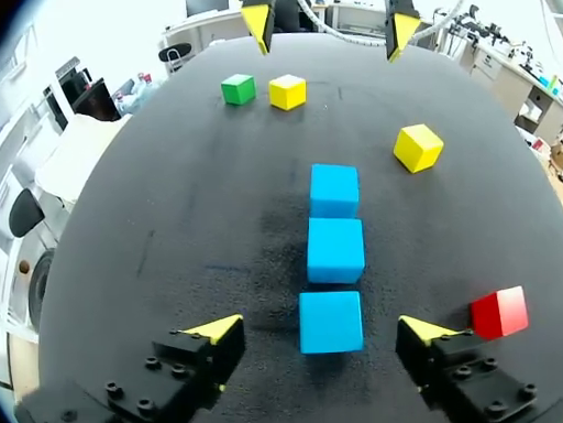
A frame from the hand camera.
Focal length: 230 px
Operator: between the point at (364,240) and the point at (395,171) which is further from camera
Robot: The point at (395,171).
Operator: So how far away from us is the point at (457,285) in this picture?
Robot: Approximately 12.3 cm.
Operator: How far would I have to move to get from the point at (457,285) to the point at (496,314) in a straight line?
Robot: Approximately 4.1 cm.
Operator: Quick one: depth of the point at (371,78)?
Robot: Approximately 29.6 cm.
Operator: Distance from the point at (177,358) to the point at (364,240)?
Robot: Approximately 13.4 cm.
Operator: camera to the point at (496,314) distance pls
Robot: Approximately 8.3 cm.
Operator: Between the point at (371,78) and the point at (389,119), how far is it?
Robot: Approximately 11.9 cm.
